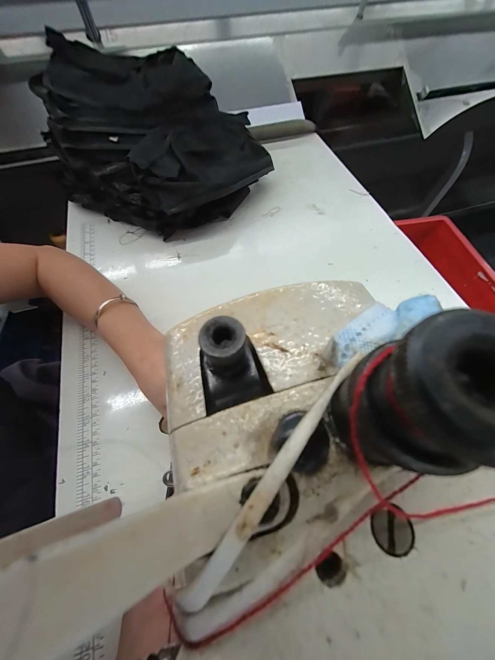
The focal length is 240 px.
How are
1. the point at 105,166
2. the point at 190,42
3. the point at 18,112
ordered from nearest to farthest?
the point at 105,166
the point at 18,112
the point at 190,42

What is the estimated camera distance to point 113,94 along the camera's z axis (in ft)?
1.179

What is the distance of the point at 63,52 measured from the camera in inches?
14.40

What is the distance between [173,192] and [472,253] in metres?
0.963

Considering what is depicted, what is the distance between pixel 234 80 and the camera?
0.654 metres

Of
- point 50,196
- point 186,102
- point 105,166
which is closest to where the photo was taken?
point 105,166

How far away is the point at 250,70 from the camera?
2.175ft

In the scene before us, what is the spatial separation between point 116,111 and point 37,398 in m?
0.439

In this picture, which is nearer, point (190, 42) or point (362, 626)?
point (362, 626)

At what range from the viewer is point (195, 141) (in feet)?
1.219

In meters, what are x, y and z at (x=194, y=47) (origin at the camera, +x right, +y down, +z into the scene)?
(-0.149, -0.791, 0.660)

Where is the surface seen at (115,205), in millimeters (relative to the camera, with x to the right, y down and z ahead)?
(-211, -199, 377)

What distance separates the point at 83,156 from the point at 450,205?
6.195ft

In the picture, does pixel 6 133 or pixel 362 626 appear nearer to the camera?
pixel 362 626

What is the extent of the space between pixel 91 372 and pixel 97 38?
947 millimetres

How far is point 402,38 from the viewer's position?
722mm

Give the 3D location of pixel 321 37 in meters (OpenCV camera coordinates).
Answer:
(0.214, -0.853, 0.687)

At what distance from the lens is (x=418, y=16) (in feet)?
2.358

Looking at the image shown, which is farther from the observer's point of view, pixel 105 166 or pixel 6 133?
pixel 6 133

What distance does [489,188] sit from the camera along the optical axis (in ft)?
4.548

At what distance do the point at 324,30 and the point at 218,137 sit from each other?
687mm

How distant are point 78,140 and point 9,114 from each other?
0.518 meters

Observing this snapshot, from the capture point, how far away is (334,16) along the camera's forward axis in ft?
2.197
